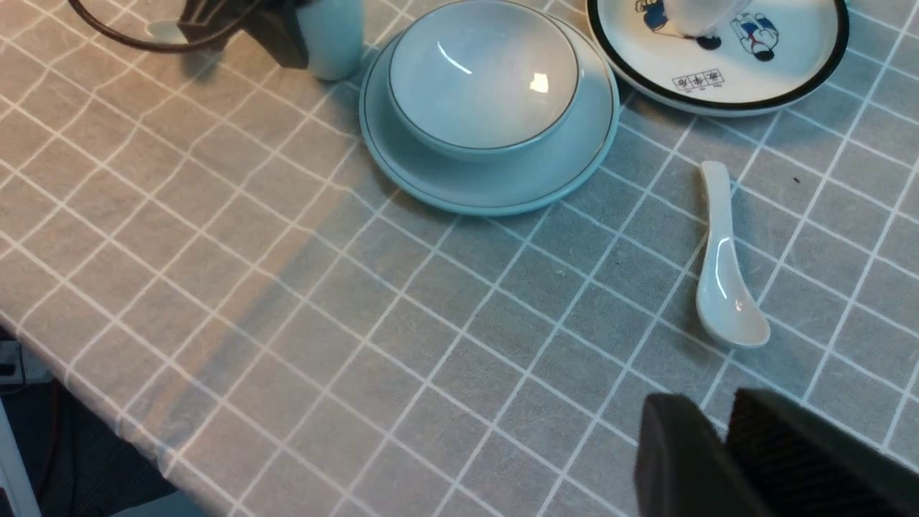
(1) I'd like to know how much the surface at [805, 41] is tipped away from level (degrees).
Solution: 22°
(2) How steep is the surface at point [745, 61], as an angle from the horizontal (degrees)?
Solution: 1°
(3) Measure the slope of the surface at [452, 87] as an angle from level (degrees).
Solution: 1°
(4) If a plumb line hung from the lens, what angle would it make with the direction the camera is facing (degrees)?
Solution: 25°
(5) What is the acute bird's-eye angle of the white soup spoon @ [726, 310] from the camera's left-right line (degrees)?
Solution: 87°
